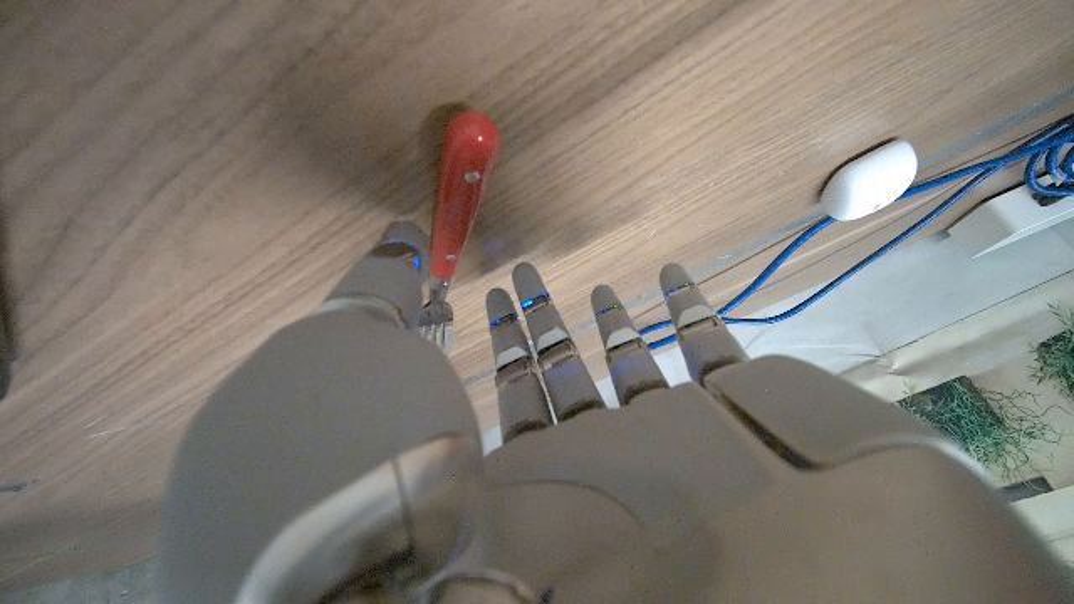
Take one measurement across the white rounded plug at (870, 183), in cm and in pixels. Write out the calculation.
Physical size ≈ 3.7 cm
Opposite edges: (858, 157), (882, 207)
Size in the image = √((882 - 858)² + (207 - 157)²) = 55 px
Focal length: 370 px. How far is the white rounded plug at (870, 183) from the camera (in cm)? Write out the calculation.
Distance from the camera = focal length · physical size / size in the image = 370 · 3.7 / 55 = 24.9 cm
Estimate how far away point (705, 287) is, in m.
0.37
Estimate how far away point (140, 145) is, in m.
0.11
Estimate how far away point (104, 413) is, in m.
0.21
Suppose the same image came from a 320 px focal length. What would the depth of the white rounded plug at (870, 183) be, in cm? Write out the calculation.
Distance from the camera = focal length · physical size / size in the image = 320 · 3.7 / 55 = 21.5 cm
